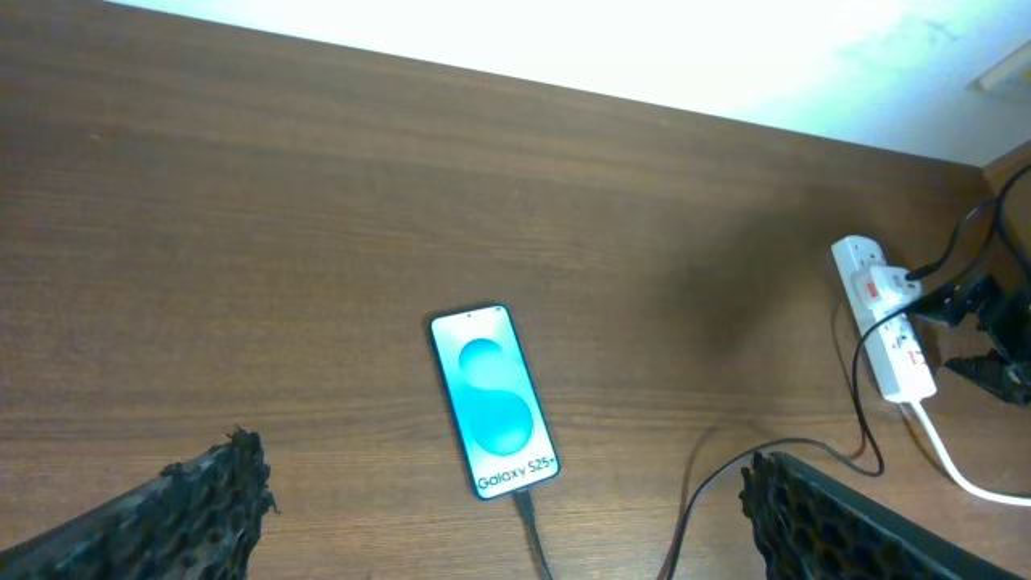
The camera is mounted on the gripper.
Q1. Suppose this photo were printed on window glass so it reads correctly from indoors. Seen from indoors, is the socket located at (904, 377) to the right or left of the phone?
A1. right

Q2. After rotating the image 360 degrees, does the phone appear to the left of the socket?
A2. yes

